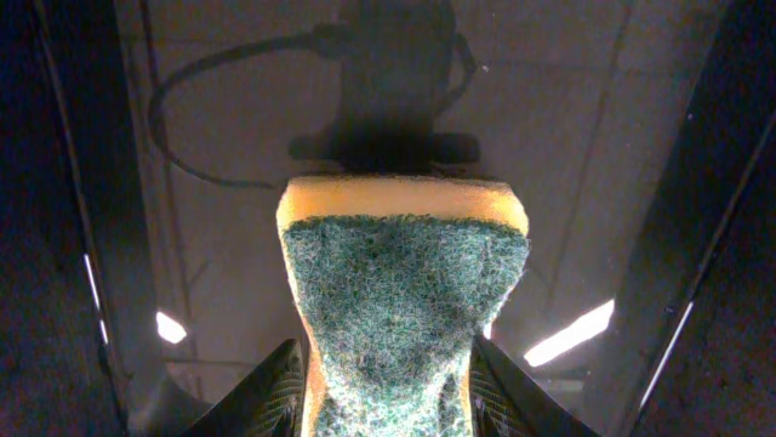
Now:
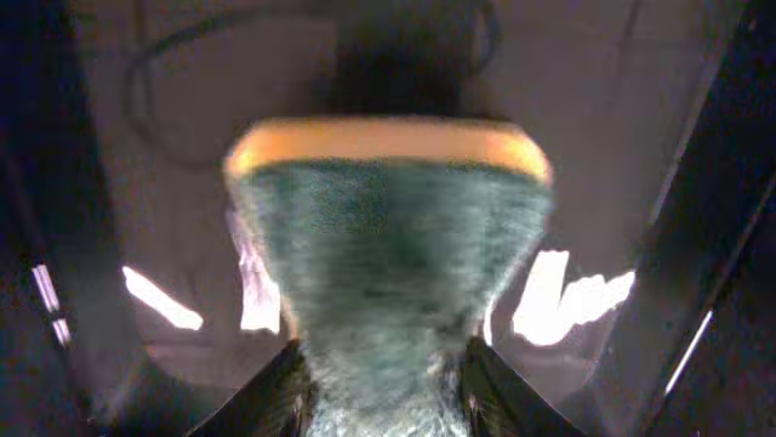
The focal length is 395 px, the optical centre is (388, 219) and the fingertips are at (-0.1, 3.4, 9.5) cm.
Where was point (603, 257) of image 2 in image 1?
[583, 288]
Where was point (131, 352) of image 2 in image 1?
[156, 372]
